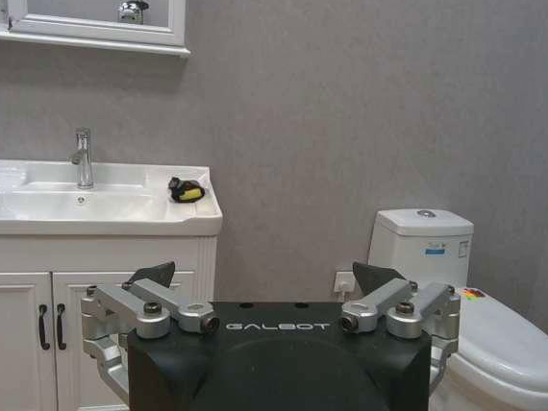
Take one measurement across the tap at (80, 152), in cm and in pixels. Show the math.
True span ≈ 19.6 cm
Edge pixels: (79, 128), (82, 188)
Span in pixels = √((82 - 79)² + (188 - 128)²) = 60 px
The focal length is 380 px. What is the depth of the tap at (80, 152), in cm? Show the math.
Depth = focal length × true span / span in pixels = 380 × 19.6 / 60 = 124.1 cm
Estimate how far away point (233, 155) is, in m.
1.356
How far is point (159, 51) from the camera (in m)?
1.126
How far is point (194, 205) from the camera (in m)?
1.124
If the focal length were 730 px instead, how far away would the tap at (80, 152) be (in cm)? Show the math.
Depth = focal length × true span / span in pixels = 730 × 19.6 / 60 = 238.5 cm
